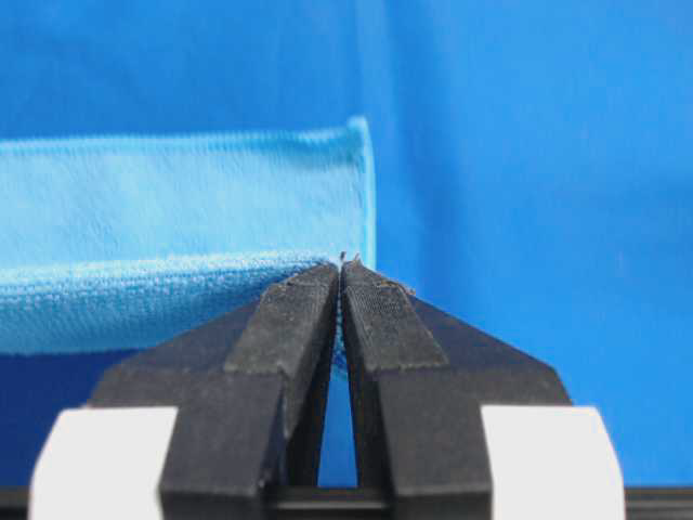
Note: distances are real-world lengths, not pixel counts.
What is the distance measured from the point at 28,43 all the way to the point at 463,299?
173 mm

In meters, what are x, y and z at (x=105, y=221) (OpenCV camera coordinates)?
(-0.071, -0.011, 0.216)

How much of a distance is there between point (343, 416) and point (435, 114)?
10.6 cm

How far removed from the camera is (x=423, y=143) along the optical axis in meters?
0.229

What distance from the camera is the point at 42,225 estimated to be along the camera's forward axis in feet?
0.703

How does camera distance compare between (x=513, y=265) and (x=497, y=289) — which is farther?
(x=513, y=265)

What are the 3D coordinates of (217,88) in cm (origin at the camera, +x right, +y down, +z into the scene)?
(-4.0, -5.7, 23.5)

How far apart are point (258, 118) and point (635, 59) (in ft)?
0.440

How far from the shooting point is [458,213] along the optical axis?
22.1cm

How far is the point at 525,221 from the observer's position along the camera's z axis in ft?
0.723

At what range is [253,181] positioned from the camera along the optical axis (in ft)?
0.721

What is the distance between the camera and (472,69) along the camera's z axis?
0.239 metres

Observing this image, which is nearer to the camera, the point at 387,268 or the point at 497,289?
the point at 497,289

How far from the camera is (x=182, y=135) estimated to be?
0.227 metres

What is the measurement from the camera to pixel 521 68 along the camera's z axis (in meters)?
0.240

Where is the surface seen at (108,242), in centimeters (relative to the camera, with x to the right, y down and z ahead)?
(-7.0, -0.4, 21.3)

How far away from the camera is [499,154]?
22.8 centimetres

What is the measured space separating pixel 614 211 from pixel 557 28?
0.072 meters

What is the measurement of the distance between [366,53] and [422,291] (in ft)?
0.290

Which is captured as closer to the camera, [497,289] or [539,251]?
[497,289]

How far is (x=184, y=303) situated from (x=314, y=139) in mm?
95
